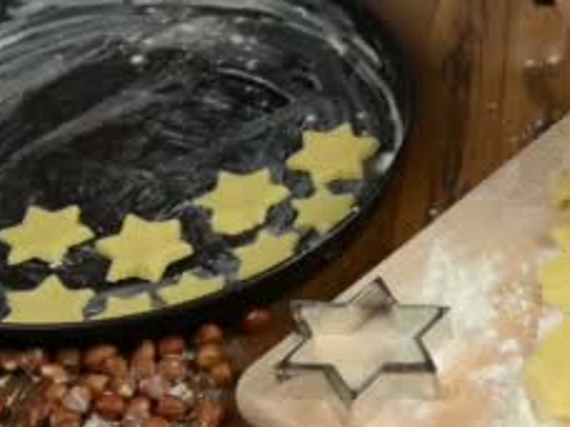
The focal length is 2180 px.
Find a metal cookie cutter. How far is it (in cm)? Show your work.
Pixel: (363, 350)
Opposite edges: (276, 363), (448, 333)
Span in pixels = sqrt((448 - 276)**2 + (363 - 333)**2) = 175 px
True span ~ 8.4 cm
Distance = focal length * true span / span in pixels = 2180 * 8.4 / 175 = 104.6 cm
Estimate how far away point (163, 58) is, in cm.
124.6
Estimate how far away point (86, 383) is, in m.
1.074
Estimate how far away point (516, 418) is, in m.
1.033
